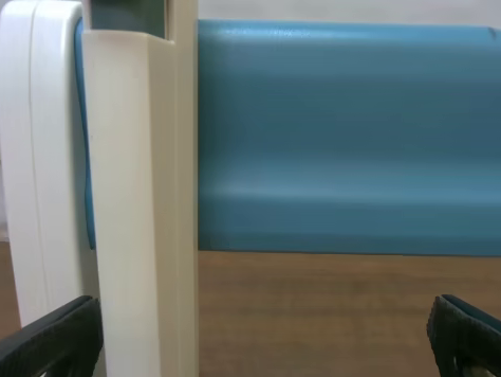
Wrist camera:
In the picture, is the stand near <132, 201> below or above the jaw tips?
above

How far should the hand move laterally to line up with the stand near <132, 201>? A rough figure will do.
3 centimeters left

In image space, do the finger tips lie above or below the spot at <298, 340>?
above

